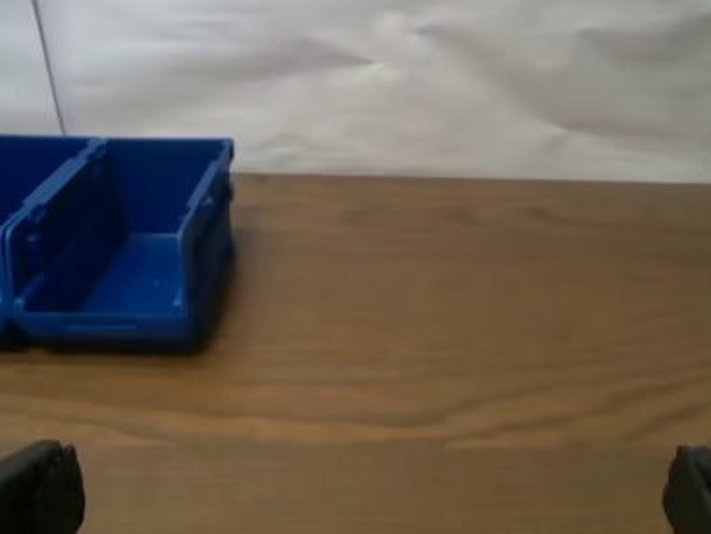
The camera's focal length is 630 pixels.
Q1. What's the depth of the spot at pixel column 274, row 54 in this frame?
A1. approx. 53.7 cm

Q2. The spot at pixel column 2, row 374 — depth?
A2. approx. 36.6 cm

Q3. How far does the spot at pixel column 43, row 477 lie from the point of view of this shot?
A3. approx. 8.9 cm

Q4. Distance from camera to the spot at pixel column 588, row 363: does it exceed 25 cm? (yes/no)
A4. yes

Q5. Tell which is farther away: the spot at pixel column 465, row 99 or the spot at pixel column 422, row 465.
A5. the spot at pixel column 465, row 99

